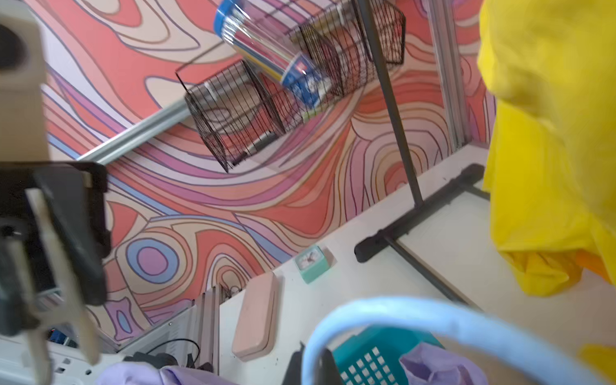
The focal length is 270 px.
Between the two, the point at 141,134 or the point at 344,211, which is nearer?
the point at 141,134

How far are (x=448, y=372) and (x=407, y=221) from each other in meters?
0.34

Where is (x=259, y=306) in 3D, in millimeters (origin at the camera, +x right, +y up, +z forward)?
(-94, -205, 520)

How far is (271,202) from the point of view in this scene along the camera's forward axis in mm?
665

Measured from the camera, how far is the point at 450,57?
0.64 m

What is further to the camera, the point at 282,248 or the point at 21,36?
the point at 282,248

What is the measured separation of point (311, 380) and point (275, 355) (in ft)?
1.45

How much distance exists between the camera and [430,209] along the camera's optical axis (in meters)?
0.54

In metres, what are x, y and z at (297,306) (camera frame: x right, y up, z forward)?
(-0.021, -0.204, 0.516)

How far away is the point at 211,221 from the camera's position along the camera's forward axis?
25.21 inches

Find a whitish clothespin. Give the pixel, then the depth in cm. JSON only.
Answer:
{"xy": [59, 271], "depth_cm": 11.8}

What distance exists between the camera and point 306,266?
0.56m

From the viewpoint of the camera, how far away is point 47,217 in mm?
126

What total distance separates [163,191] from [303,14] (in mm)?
438

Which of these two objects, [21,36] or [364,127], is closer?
[21,36]

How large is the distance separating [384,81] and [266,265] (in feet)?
1.63

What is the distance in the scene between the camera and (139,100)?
1.738 feet

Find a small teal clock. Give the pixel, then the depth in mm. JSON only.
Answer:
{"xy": [312, 263], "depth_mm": 551}

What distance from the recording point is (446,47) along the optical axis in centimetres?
63.2
